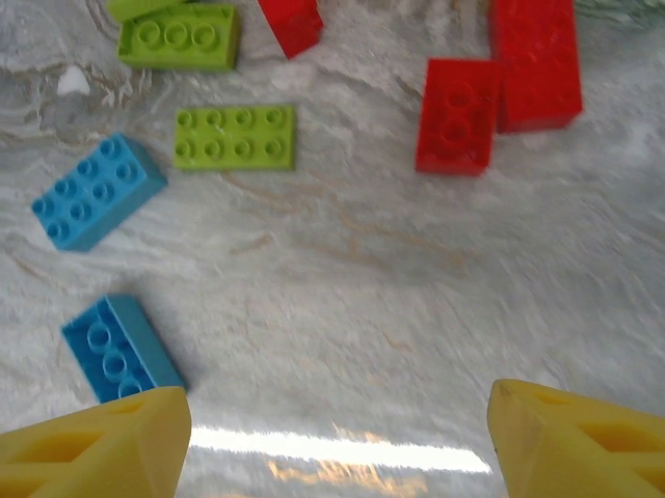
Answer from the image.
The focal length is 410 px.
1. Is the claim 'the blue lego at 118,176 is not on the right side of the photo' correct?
yes
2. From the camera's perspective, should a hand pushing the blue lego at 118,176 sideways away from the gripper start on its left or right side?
right
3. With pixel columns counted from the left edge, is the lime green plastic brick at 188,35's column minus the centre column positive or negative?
negative
